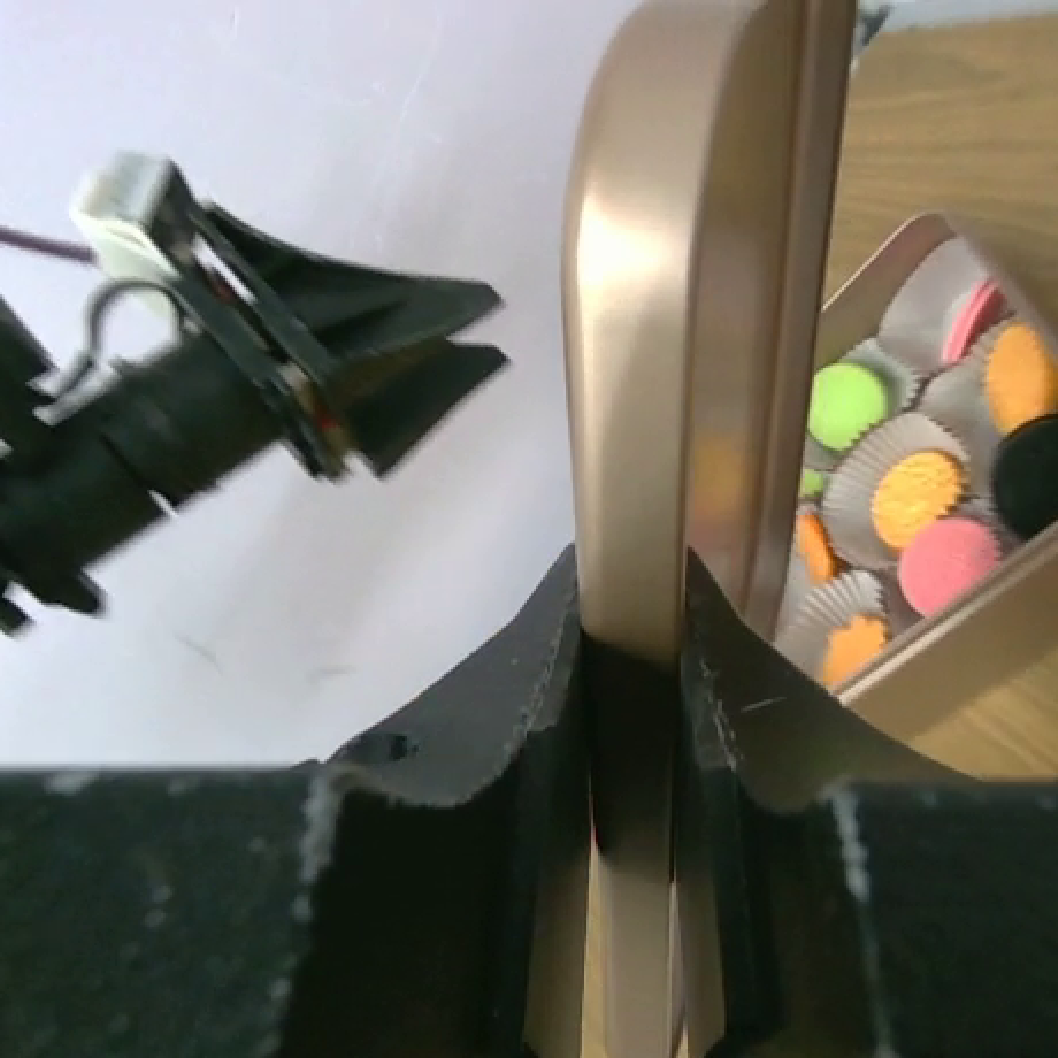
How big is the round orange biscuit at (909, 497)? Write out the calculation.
Real span: about 5.0 cm
Opposite edges: (874, 526), (957, 460)
Span in the image = sqrt((957 - 874)^2 + (526 - 460)^2) = 106 px
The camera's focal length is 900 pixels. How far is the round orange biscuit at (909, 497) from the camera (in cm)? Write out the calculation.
Distance = focal length * real span / span in the image = 900 * 5.0 / 106 = 42.5 cm
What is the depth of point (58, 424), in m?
0.332
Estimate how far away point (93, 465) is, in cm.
33.1
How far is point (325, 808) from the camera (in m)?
0.033
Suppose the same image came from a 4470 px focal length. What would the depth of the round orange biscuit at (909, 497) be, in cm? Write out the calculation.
Distance = focal length * real span / span in the image = 4470 * 5.0 / 106 = 210.8 cm
